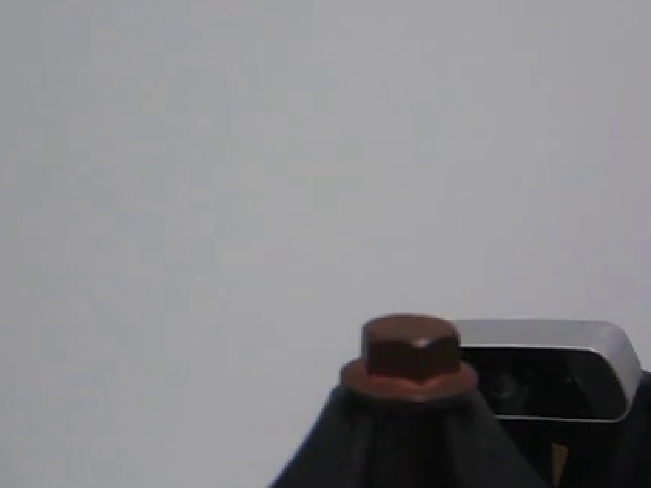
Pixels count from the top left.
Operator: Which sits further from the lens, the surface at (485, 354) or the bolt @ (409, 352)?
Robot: The surface at (485, 354), by depth.
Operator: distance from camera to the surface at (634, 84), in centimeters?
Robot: The depth is 54.9 centimeters.
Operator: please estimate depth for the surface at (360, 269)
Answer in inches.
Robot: It's about 24.9 inches away.
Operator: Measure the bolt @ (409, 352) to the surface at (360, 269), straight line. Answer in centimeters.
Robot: Around 52.6 centimeters, point to point.
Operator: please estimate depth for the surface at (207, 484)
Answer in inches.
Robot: 28.1 inches from the camera.
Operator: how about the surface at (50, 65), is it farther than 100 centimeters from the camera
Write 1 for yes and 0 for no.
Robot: 0
